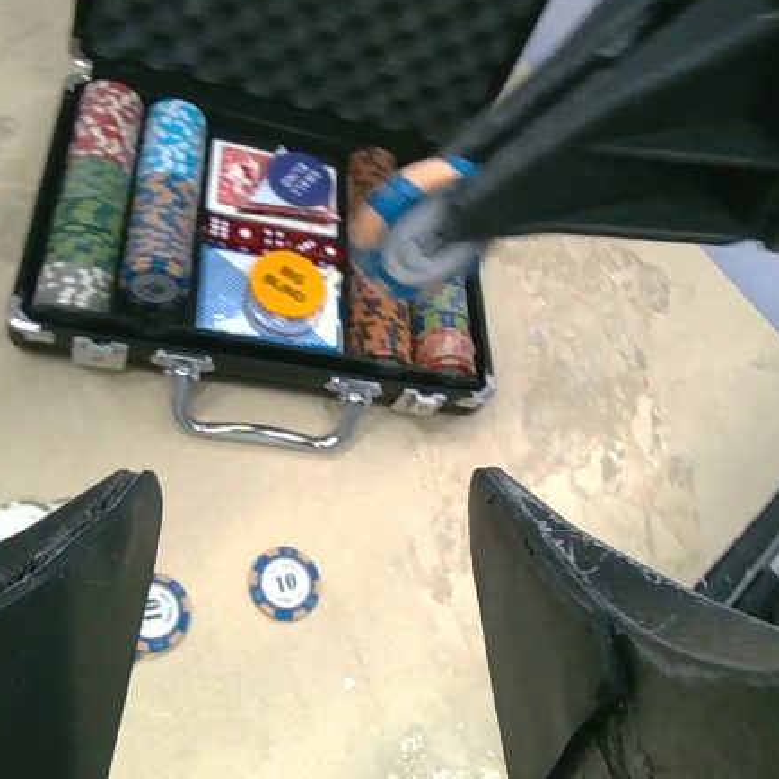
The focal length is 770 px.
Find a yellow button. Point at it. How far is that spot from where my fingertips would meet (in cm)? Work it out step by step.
Where the fingertips would meet: at (311, 486), depth: about 14.8 cm
Yellow button: at (286, 275), depth: about 48.4 cm
Ahead = object depth - fingertip depth = 48.4 - 14.8 = 33.6 cm
Right of the fingertips: about -3.4 cm
Down from the fingertips: about -7.5 cm
Distance = sqrt(ahead^2 + right^2 + down^2) = sqrt(33.6^2 + (-3.4)^2 + (-7.5)^2) = 34.6 cm
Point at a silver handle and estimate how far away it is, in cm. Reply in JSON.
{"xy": [185, 367], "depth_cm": 43.4}
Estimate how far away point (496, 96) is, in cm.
57.2
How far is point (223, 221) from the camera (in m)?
0.505
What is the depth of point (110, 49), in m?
0.517
